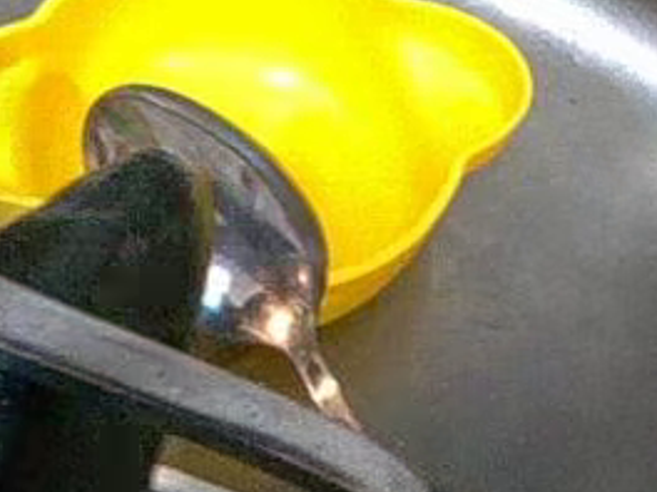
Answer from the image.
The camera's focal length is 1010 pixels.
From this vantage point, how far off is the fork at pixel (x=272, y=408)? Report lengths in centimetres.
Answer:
6.6 centimetres
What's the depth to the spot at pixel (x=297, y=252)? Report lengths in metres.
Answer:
0.207 metres
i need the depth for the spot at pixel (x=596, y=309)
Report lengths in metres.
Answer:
0.282 metres
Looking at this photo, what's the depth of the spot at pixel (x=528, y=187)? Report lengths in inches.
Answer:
11.7 inches
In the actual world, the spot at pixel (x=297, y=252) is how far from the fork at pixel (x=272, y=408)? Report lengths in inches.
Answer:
5.6 inches
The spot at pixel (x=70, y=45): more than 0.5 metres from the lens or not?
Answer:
No
